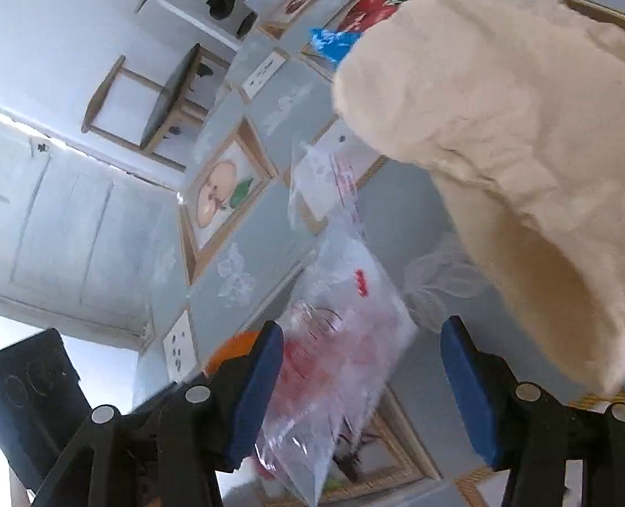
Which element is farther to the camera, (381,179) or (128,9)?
(128,9)

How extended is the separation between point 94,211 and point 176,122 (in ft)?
2.501

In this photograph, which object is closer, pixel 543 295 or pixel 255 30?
pixel 543 295

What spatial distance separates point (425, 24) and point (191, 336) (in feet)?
0.881

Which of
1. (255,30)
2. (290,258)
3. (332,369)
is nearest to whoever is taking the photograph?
(332,369)

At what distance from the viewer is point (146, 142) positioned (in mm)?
1244

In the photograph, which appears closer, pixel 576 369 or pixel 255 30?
pixel 576 369

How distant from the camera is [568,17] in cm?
10.5

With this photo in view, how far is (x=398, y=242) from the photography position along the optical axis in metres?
0.151

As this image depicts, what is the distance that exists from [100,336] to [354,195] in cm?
165.6

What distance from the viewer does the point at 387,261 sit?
0.499ft

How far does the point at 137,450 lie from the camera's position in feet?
0.225

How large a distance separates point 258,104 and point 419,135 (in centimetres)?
23.6

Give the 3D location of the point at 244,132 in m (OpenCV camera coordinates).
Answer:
(-0.067, -0.115, 0.312)

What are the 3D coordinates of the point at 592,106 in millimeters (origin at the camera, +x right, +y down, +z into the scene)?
(87, -47, 75)

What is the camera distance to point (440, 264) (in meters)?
0.132

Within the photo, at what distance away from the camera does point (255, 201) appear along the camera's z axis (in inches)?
9.97

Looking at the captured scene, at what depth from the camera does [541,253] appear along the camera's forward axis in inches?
3.06

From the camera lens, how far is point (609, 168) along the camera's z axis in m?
0.072

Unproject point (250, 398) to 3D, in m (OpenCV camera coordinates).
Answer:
(-0.018, 0.039, 0.087)

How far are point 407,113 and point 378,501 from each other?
0.535 feet

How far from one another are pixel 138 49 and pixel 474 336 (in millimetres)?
1798

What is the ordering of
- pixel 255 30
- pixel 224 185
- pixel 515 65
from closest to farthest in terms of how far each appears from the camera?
pixel 515 65
pixel 224 185
pixel 255 30
